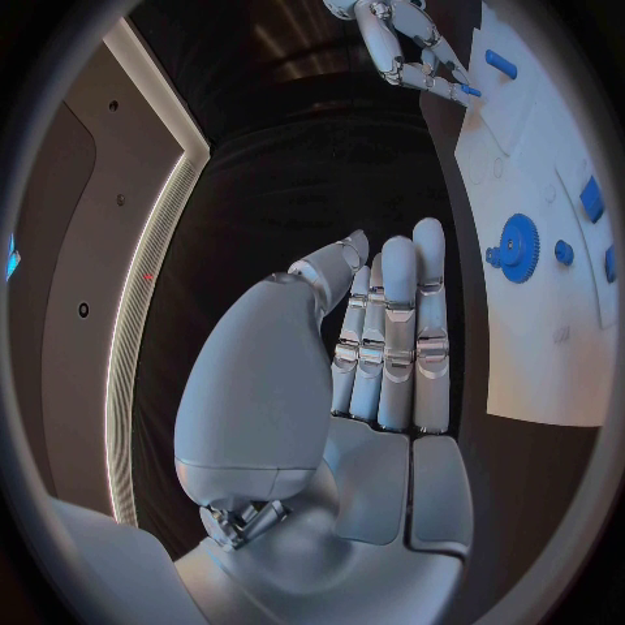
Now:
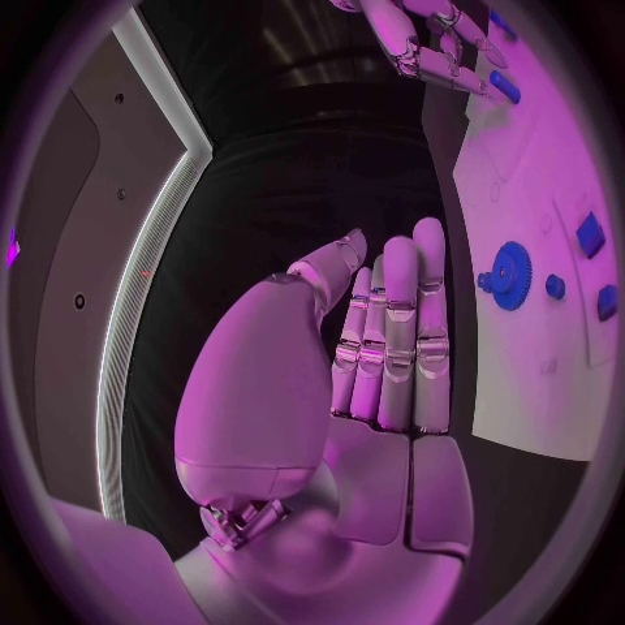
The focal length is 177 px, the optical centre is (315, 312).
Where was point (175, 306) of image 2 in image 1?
[179, 308]
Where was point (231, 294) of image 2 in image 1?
[235, 291]
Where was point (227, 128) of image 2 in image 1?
[223, 127]
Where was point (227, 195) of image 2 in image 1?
[226, 194]
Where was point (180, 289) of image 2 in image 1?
[183, 290]
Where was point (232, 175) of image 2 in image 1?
[230, 173]
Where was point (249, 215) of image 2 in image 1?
[250, 211]
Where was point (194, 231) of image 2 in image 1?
[195, 231]
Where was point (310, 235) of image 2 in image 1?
[312, 226]
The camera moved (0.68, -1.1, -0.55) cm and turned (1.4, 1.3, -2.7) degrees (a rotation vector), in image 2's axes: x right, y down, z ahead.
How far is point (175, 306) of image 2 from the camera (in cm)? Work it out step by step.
In image 1: (179, 308)
Lens distortion: too large to triangulate
Estimated depth ≈ 90.5 cm
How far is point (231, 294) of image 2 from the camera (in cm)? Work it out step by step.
In image 1: (235, 291)
Lens distortion: small
Without the rotation = (235, 291) rotated by (-1.4, -1.3, 2.7) degrees = (231, 291)
Disparity in y = 291 - 294 = -3 px, too small to triangulate
Estimated depth ≈ 78.9 cm
